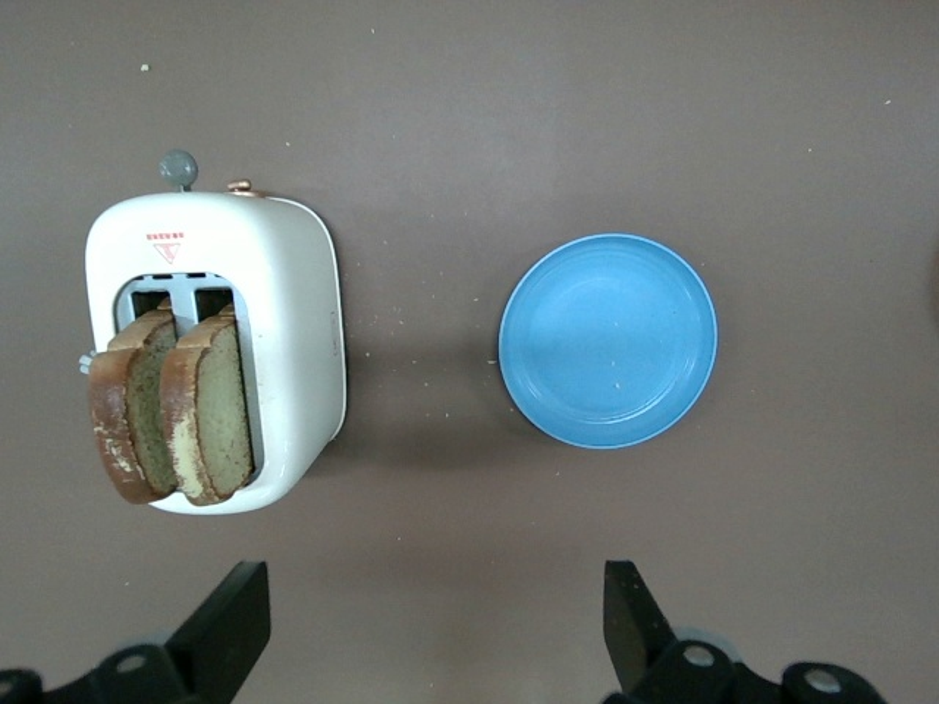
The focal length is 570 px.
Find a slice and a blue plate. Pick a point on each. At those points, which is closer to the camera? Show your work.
Slice: pixel (207, 431), depth ≈ 32.8 cm
Blue plate: pixel (608, 336), depth ≈ 53.1 cm
Compare the depths: 32.8 < 53.1
Closer to the camera: slice
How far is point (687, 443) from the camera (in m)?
0.562
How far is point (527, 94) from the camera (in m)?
0.492
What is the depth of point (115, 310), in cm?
36.8
